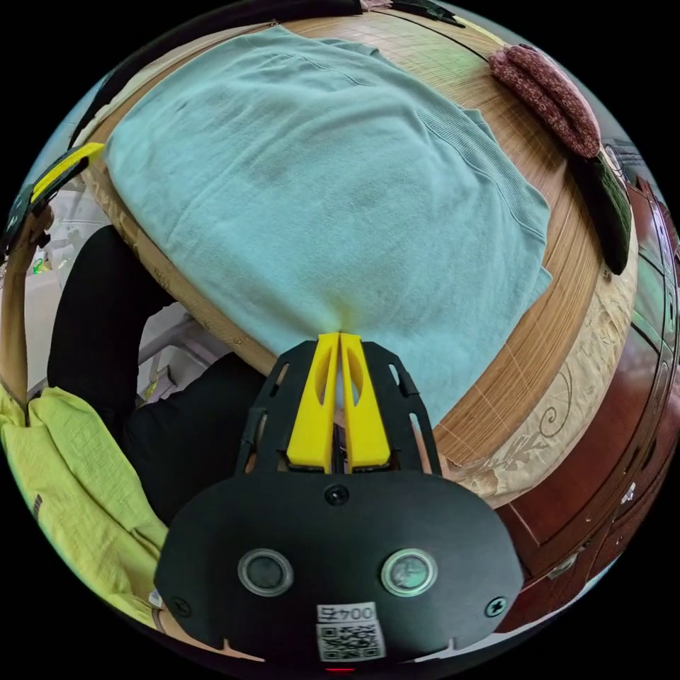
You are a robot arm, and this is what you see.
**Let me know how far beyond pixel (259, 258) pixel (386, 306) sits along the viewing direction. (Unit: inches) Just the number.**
1.2

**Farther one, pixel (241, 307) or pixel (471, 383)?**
pixel (471, 383)

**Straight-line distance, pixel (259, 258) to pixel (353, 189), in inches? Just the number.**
4.2

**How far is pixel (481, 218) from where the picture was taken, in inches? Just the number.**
6.5

